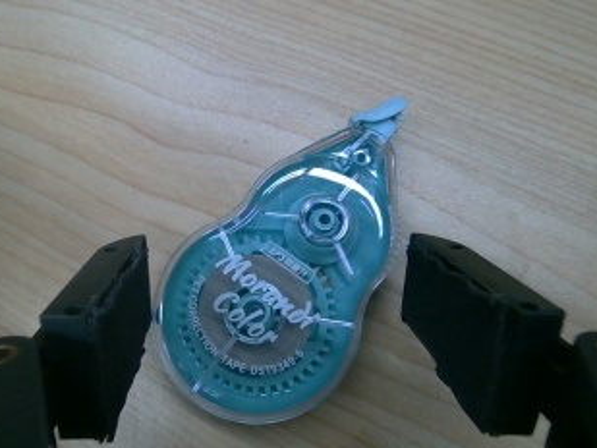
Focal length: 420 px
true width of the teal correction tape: 0.044 m
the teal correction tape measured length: 0.074 m
